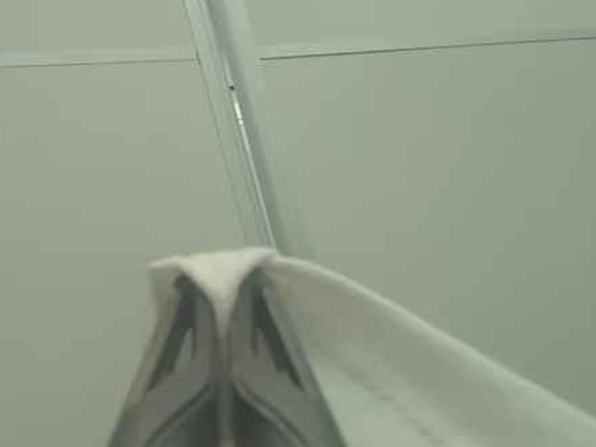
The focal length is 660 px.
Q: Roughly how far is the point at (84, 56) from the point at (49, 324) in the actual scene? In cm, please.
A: 20.0 cm
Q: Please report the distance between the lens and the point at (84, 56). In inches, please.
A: 18.9 in
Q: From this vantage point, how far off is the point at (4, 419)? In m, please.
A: 0.388 m
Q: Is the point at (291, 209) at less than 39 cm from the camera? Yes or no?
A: no
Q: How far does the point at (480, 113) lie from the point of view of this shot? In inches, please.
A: 23.0 in
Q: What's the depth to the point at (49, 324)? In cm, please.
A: 41.4 cm
